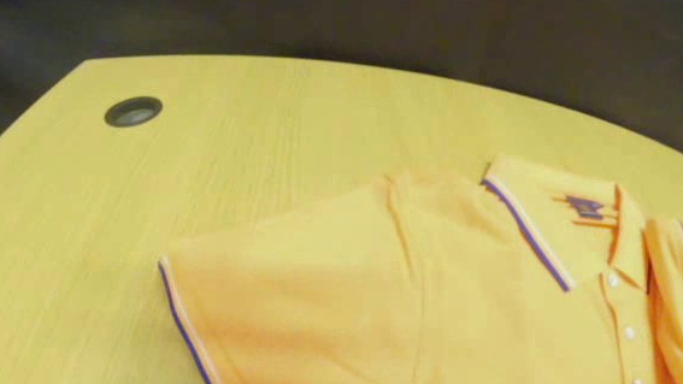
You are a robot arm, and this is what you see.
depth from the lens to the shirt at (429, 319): 19.4 centimeters
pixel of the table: (7, 271)
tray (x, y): not found
